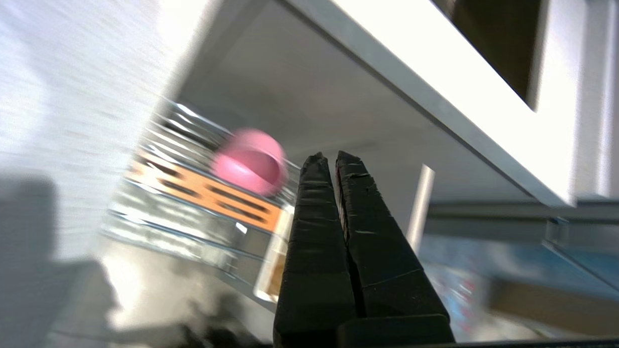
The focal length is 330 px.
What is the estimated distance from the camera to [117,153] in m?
0.22

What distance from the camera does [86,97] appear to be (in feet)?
0.70

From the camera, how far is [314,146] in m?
0.73

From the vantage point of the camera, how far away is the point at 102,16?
225 mm

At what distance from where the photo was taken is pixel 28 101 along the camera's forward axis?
7.79 inches

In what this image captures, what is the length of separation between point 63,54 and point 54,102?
33mm

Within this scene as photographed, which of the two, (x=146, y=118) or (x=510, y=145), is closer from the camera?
(x=146, y=118)

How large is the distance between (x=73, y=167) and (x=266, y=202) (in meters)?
0.41

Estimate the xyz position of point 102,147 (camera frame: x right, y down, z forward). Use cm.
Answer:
(-13.7, -1.7, 21.5)

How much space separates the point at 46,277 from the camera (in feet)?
0.65

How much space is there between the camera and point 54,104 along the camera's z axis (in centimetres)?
20.5

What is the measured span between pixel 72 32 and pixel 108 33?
0.79 inches

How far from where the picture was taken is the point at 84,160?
20.8cm

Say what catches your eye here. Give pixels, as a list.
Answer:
- bowl (249, 161)
- rack (189, 196)

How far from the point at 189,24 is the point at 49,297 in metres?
0.21

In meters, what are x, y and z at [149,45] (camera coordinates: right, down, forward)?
(-0.117, -0.094, 0.239)

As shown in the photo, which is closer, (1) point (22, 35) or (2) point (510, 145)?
(1) point (22, 35)
